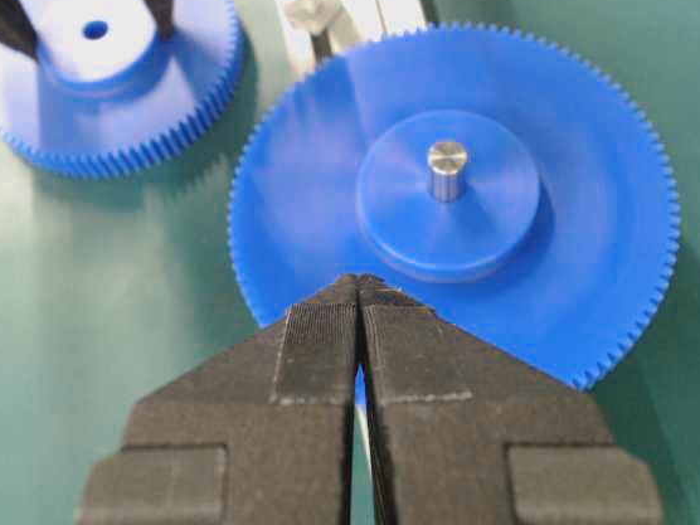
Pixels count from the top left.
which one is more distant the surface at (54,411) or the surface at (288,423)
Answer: The surface at (54,411)
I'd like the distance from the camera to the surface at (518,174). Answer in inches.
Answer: 10.5 inches
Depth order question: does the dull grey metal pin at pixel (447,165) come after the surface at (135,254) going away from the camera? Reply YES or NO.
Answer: NO
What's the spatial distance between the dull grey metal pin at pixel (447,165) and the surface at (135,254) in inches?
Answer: 5.6 inches
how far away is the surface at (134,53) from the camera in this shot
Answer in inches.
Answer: 13.4 inches
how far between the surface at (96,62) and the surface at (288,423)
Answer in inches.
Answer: 11.3 inches
